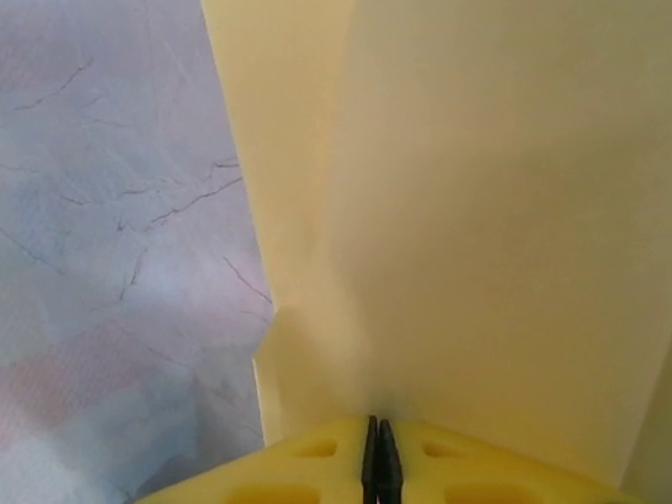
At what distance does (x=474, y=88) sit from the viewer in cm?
6.4

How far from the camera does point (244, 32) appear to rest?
0.09m

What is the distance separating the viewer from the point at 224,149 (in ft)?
0.32

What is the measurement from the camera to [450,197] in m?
0.07

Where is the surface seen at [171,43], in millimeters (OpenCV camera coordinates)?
(-27, -34, 97)

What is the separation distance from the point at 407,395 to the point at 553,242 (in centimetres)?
3.3

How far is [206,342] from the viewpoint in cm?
12.1

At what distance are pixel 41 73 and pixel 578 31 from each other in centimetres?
11.6

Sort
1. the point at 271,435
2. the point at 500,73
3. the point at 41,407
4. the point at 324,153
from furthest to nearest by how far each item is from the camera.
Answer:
the point at 41,407 > the point at 271,435 > the point at 324,153 > the point at 500,73

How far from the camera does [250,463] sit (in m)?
0.08

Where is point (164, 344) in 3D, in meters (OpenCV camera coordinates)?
(-0.037, 0.020, 0.133)

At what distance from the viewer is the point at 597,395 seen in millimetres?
67

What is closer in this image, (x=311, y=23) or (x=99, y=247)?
(x=311, y=23)

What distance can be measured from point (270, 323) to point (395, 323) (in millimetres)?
29

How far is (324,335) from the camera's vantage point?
9.3 cm

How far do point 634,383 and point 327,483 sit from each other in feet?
0.12

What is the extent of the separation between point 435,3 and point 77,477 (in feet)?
0.64

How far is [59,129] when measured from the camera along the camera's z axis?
0.13 metres

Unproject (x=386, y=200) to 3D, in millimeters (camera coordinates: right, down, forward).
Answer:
(7, -7, 77)

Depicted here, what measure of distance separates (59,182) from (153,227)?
0.121ft

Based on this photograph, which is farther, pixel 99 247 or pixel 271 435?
pixel 99 247

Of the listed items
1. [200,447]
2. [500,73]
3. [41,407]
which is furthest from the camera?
[41,407]
